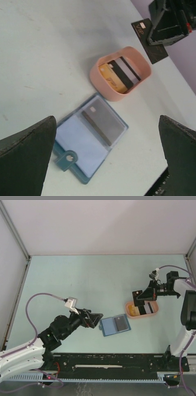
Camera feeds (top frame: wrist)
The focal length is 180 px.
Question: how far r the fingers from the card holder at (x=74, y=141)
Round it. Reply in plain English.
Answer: The card holder at (x=74, y=141) sits 17 cm from the gripper's fingertips.

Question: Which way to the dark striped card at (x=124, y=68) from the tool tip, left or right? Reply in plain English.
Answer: The dark striped card at (x=124, y=68) is positioned to the gripper's right.

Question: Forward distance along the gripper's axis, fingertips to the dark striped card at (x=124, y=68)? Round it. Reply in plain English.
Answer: Depth-wise, along the approach, the dark striped card at (x=124, y=68) lies in front of the fingers by 28 cm.

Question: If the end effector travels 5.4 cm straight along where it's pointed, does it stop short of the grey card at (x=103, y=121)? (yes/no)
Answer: Yes.

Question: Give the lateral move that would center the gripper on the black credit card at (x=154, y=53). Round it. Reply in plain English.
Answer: Seen from the wrist camera, the black credit card at (x=154, y=53) is offset from the fingertips by 9 cm right.

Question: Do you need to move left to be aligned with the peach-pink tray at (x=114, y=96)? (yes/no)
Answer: No.

